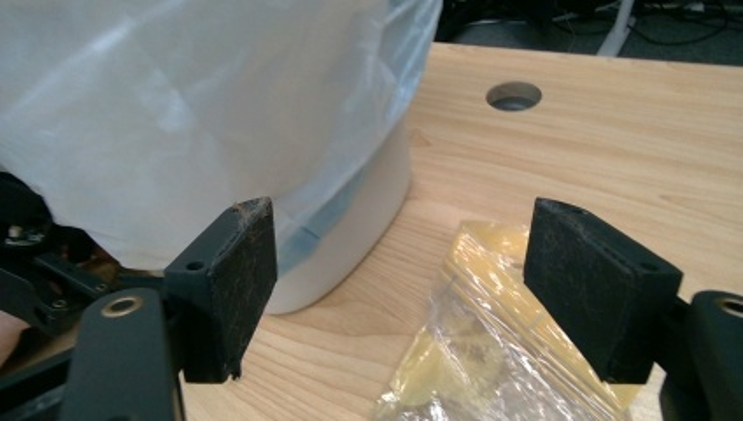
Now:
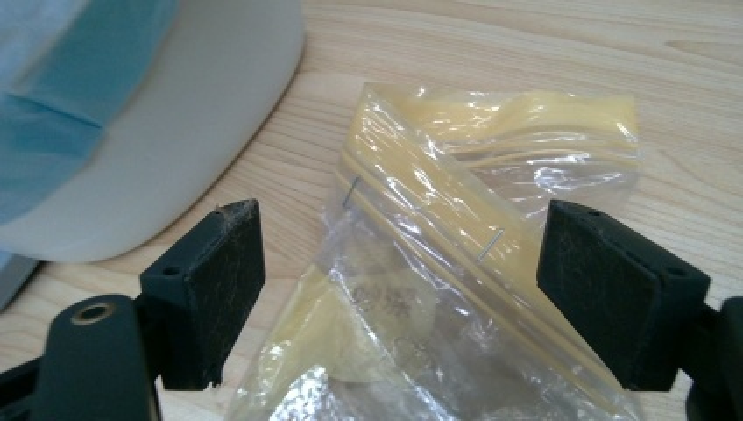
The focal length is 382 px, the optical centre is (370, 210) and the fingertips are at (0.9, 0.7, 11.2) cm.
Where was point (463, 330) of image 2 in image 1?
[519, 373]
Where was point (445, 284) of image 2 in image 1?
[508, 342]
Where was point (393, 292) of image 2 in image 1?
[475, 347]
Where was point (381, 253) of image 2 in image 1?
[467, 322]
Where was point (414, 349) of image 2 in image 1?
[488, 384]
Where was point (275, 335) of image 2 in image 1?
[402, 368]
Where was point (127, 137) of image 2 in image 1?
[327, 243]
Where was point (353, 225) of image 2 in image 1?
[449, 303]
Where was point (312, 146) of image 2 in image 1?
[417, 250]
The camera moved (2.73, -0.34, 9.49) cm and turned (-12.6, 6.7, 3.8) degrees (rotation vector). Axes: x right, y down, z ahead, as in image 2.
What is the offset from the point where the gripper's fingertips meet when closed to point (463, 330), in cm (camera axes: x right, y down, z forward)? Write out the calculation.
In image 1: (519, 373)
Lens distortion: small
With the camera's turn undone = (519, 373) rotated by (12.6, -6.7, -3.8) degrees = (469, 269)
Disparity in y = 269 − 330 = -61 px
Pixels from centre = 269 − 210 = 59 px
Depth = (focal length × move down − pixels from centre × move ahead) / disparity = (382 × (-0.34) − 59 × 9.49) / (-61) = (-129.88 − 559.91) / (-61) = -689.79 / (-61) = 11.3 cm
Right of the camera = (x − centre x) × depth / focal length = (463 − 370) × 11.3 / 382 = 2.8 cm
Down from the camera = (y − centre y) × depth / focal length = (330 − 210) × 11.3 / 382 = 3.5 cm
From the fingertips = (right, down, depth) − fingertips = (2.8, 3.5, 11.3) − (0.9, 0.7, 11.2) = (1.9, 2.8, 0.1) cm
Between the fingers? no
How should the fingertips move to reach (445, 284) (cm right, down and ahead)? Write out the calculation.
In image 1: (508, 342)
Lens distortion: small
With the camera's turn undone = (508, 342) rotated by (12.6, -6.7, -3.8) degrees = (459, 243)
Disparity in y = 243 − 284 = -41 px
Pixels from centre = 243 − 210 = 33 px
Depth = (focal length × move down − pixels from centre × move ahead) / disparity = (382 × (-0.34) − 33 × 9.49) / (-41) = (-129.88 − 313.17) / (-41) = -443.05 / (-41) = 10.8 cm
Right of the camera = (x − centre x) × depth / focal length = (445 − 370) × 10.8 / 382 = 2.1 cm
Down from the camera = (y − centre y) × depth / focal length = (284 − 210) × 10.8 / 382 = 2.1 cm
From the fingertips = (right, down, depth) − fingertips = (2.1, 2.1, 10.8) − (0.9, 0.7, 11.2) = (1.2, 1.4, -0.4) cm
Between the fingers? maybe
